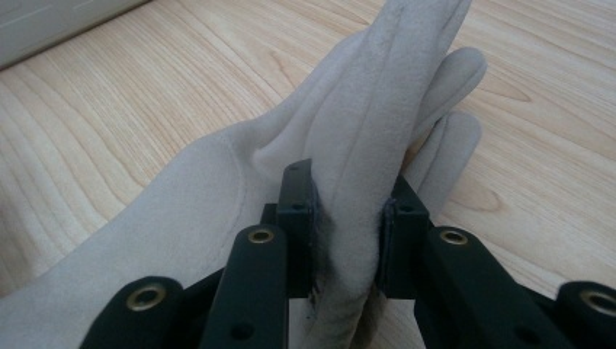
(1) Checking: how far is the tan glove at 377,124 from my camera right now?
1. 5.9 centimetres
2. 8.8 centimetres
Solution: 2
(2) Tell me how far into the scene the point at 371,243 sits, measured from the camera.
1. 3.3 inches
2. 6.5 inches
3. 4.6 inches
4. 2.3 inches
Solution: 1
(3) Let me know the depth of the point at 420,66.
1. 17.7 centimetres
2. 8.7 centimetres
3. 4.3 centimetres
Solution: 2
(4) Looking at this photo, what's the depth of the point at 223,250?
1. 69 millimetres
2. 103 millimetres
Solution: 2
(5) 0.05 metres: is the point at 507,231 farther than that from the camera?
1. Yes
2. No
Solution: 1
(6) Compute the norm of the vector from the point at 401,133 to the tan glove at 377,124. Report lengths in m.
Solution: 0.007 metres
